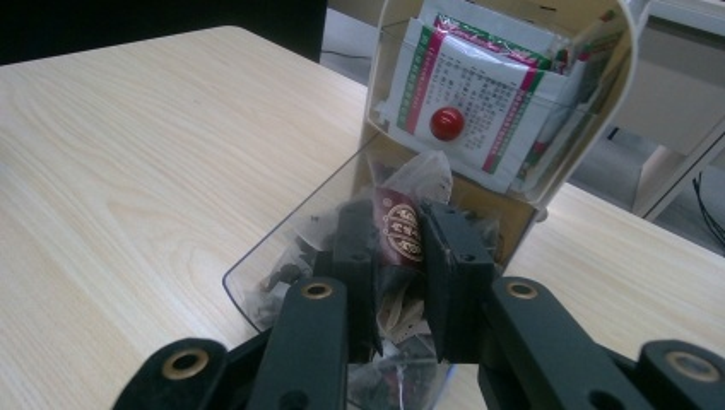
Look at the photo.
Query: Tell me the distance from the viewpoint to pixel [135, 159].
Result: 340 millimetres.
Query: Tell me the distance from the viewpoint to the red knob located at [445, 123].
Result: 191 millimetres.
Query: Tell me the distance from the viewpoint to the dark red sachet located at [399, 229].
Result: 100 millimetres.
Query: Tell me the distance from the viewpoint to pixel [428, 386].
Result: 170 millimetres.
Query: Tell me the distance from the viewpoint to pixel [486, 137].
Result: 194 millimetres.
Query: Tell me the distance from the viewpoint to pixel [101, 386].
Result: 203 millimetres.
